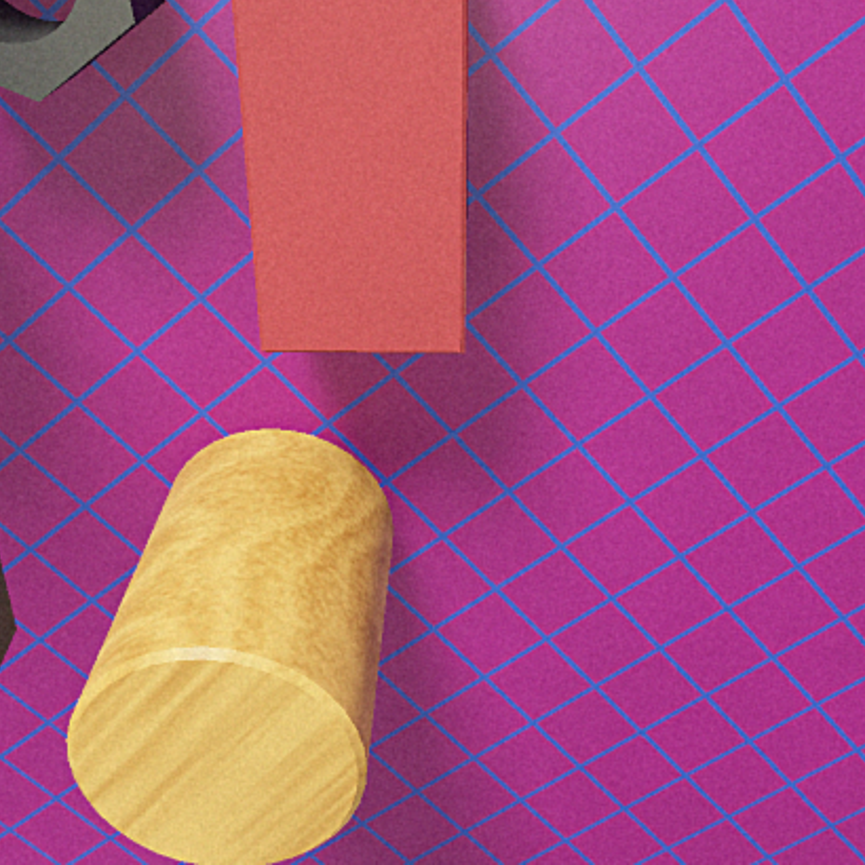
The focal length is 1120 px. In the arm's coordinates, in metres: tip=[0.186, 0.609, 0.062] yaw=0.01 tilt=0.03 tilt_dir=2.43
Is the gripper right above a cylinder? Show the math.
Cylinder: pixel (243, 657)
Going straight down, the gripper lands at: (460, 273)
Error right in the image: about -0.033 m
Error up in the image: about -0.050 m
Image right, in the arm's axes = (cos(yaw), sin(yaw)) = (cos(0.01), sin(0.01)) = (1.000, 0.010)
Image up, in the arm's axes = (-sin(yaw), cos(yaw)) = (-0.010, 1.000)
Move = error right * image right + error up * image up = -0.033 * (1.000, 0.010) + (-0.050) * (-0.010, 1.000) = (-0.033, -0.050) m
Goal = tip + move = (0.186, 0.609) + (-0.033, -0.050) = (0.153, 0.559) m
Distance to move = sqrt((-0.033)^2 + (-0.050)^2) = 0.060 m
Lined up (within 0.02 m)? 0.060 >= 0.02, so no
